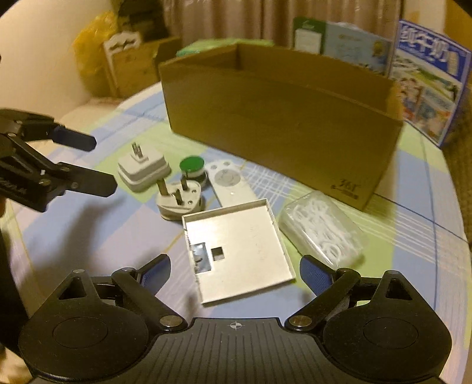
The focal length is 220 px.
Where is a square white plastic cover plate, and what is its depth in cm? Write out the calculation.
Position in the image: (238, 253)
Endpoints: (189, 261), (281, 237)
Size in the image = √((281 - 189)² + (261 - 237)²) = 95 px
Physical size ≈ 8.9 cm
Distance from the camera = focal length · physical size / size in the image = 220 · 8.9 / 95 = 20.6 cm
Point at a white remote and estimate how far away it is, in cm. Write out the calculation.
Position in the image: (232, 188)
Endpoints: (214, 190), (242, 176)
Size in the image = √((242 - 214)² + (190 - 176)²) = 31 px
Physical size ≈ 3.8 cm
Distance from the camera = focal length · physical size / size in the image = 220 · 3.8 / 31 = 27.0 cm
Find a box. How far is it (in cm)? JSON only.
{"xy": [320, 120], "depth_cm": 20.0}
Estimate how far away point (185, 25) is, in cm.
134.4
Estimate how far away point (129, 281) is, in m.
0.08
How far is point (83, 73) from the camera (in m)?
1.15
